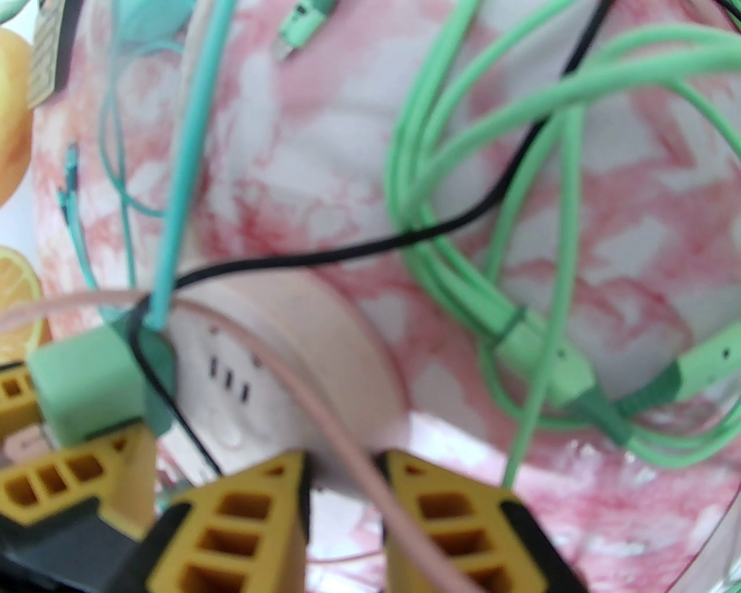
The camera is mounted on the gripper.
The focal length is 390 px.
Tell me which way, left or right, the TCP should go for the teal plug @ [307, 17].
left
Along the gripper frame's vertical axis, how far is the teal plug @ [307, 17] from where the gripper points?
10.9 centimeters up
tcp to the teal plug @ [307, 17] along the approach axis, how far
5.2 centimeters
